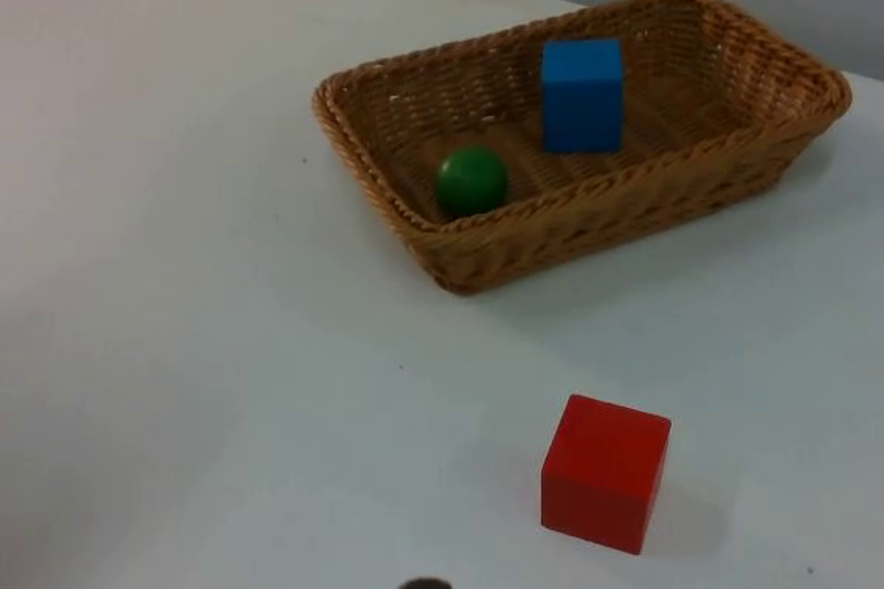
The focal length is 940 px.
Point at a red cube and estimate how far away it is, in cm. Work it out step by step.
Position in the image: (605, 473)
Edges: (584, 538), (620, 406)
Apparent size = √((620 − 584)² + (538 − 406)²) = 137 px
Real size ≈ 6.4 cm
Depth = focal length × real size ÷ apparent size = 940 × 6.4 ÷ 137 = 43.9 cm
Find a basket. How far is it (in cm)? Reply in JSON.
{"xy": [652, 200], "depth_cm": 55.6}
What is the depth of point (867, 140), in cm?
65.0
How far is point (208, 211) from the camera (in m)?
0.620
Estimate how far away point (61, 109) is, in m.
0.702
